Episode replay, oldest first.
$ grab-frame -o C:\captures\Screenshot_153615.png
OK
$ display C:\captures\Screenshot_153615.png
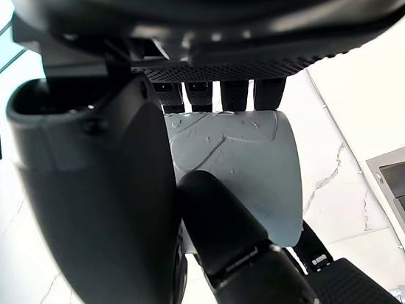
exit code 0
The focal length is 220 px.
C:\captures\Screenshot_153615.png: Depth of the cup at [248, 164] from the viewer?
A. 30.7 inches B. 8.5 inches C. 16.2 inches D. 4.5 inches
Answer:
D
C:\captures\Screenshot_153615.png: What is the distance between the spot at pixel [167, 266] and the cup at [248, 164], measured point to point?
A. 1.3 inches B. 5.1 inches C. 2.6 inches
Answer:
C
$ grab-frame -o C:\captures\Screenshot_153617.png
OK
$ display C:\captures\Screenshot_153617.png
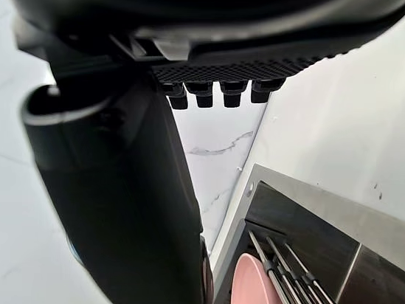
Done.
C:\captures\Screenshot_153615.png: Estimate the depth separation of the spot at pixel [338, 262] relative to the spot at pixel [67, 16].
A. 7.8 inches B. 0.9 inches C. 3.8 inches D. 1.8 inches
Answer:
C
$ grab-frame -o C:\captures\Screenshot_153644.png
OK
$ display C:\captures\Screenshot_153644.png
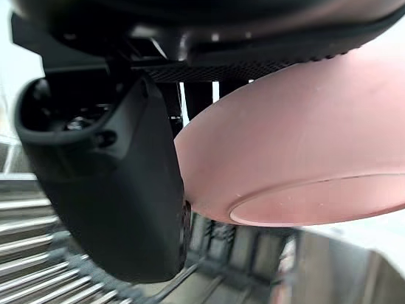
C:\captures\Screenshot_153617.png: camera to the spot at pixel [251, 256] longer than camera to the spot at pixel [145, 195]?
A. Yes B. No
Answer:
A
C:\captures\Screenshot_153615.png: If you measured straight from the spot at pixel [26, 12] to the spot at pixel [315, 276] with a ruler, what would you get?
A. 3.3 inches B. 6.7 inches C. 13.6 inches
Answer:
B
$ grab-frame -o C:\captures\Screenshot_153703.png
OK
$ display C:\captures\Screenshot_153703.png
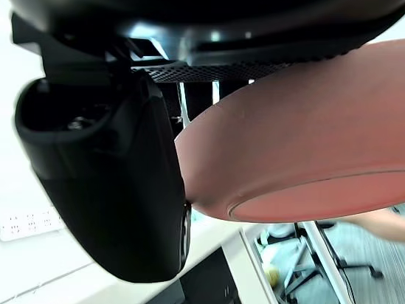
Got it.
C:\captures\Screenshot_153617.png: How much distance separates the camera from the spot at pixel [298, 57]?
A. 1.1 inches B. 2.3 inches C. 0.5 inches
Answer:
B
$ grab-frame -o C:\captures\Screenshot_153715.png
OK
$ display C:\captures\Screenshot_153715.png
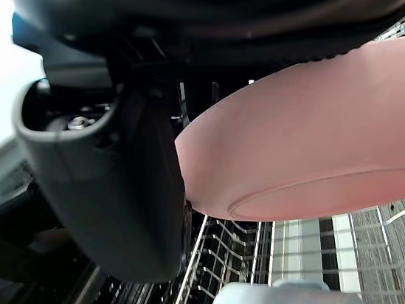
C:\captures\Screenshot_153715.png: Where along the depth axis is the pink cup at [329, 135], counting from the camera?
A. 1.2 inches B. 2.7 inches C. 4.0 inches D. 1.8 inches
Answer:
B
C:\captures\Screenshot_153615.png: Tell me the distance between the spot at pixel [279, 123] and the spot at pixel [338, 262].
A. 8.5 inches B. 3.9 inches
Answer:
B
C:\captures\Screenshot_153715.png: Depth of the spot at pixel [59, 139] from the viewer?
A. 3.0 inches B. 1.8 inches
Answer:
B
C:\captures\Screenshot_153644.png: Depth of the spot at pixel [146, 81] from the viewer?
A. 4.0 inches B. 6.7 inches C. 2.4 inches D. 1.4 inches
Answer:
C
